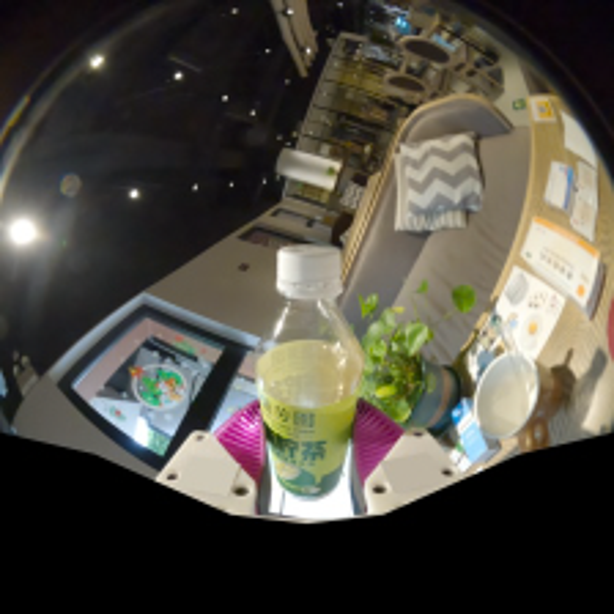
**From where this photo was taken, how far away is the dark pot @ (434, 398)? Report lengths in centimeters.**
approximately 32.7 cm

**Depth to the pale bench @ (456, 264), please. Report lengths in centimeters.**
approximately 82.8 cm

**What distance is the spot at (434, 319) from the camera at? Report lengths in centimeters.**
approximately 89.1 cm

